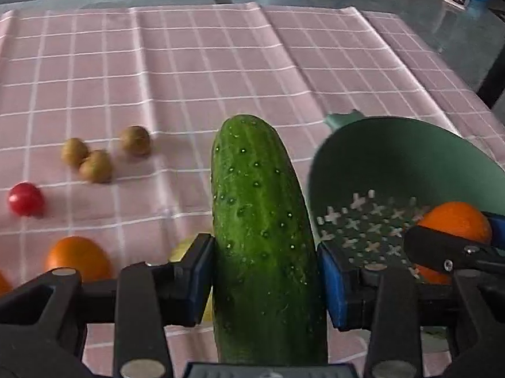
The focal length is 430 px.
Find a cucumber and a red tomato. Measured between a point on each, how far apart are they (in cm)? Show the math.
Cucumber: at (262, 232), depth ≈ 13.1 cm
Red tomato: at (26, 199), depth ≈ 28.6 cm
Offset across the image ≈ 18.3 cm
Depth offset = 28.6 − 13.1 = 15.5 cm
Straight-line distance = √(offset across the image² + depth offset²) = √(18.3² + 15.5²) = 24.0 cm
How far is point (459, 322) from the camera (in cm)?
8.3
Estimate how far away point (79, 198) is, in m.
0.322
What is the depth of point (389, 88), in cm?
53.3
